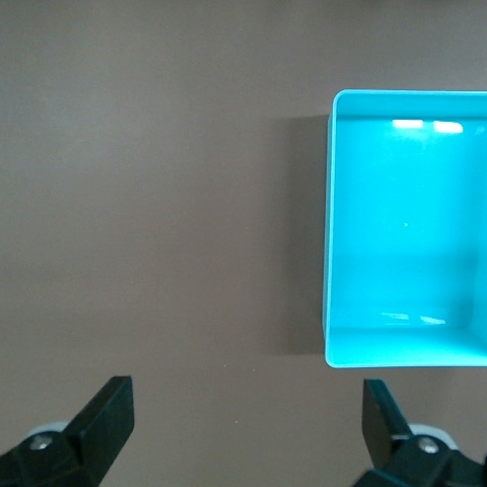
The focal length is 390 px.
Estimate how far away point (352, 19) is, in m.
0.50
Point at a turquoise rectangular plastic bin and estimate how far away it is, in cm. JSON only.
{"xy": [435, 171], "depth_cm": 53.4}
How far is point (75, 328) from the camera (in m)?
0.56
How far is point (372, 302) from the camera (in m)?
0.56
